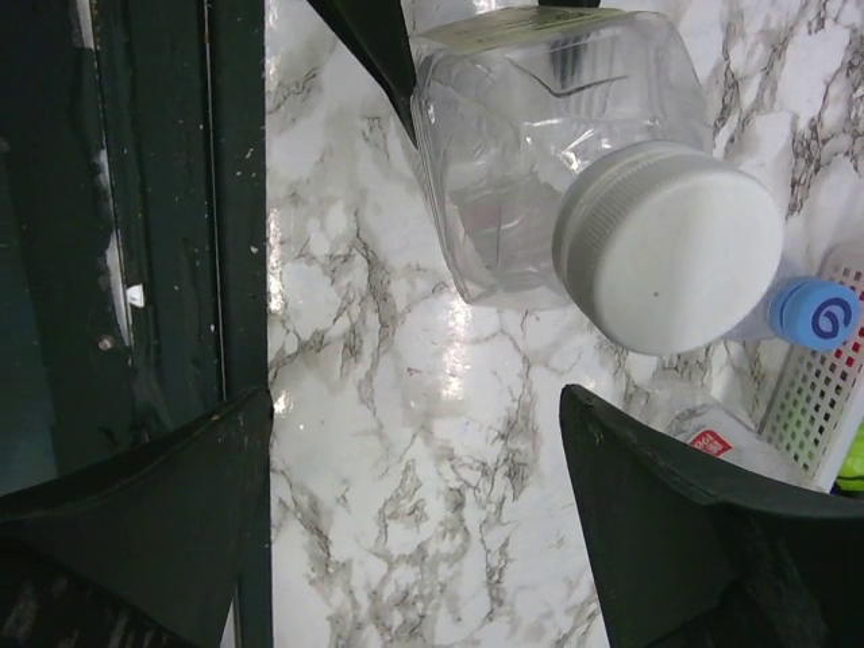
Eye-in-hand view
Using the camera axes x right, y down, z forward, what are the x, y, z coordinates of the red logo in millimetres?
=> (181, 75, 340)
